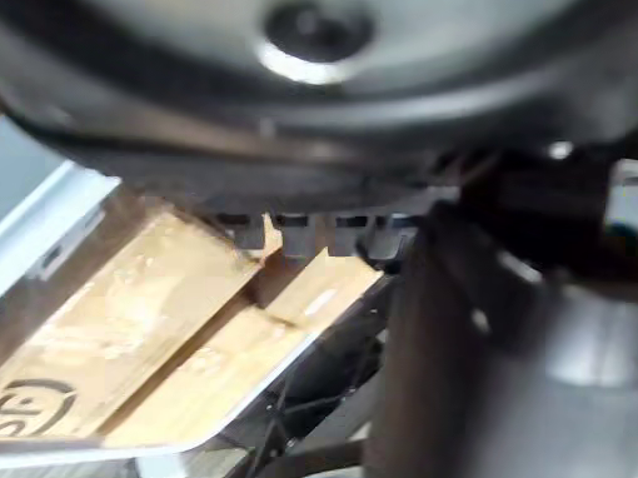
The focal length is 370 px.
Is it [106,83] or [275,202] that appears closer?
[106,83]

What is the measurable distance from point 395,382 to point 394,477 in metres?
0.016

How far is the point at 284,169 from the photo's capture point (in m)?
0.058

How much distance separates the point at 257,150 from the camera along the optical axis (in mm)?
55

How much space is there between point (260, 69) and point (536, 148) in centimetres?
3.7

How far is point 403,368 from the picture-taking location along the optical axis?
0.204 ft

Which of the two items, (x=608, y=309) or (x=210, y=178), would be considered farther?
(x=210, y=178)

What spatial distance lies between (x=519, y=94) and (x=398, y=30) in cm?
1.6

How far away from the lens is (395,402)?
6.4 cm

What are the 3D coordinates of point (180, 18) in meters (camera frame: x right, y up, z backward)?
(-0.016, 0.025, -0.045)

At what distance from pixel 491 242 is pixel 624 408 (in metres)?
0.025

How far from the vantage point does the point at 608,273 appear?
44mm

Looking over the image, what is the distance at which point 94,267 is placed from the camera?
26.7cm

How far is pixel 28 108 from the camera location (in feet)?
0.170

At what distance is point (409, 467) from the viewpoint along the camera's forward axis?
0.059 meters

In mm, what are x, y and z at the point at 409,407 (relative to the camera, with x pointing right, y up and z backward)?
(15, -28, -60)

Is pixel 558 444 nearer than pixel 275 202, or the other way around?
pixel 558 444

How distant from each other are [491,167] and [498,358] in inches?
1.04

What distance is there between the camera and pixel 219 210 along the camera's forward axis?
0.076 m

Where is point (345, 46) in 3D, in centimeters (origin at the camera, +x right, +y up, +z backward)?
(0.3, 2.2, -4.6)
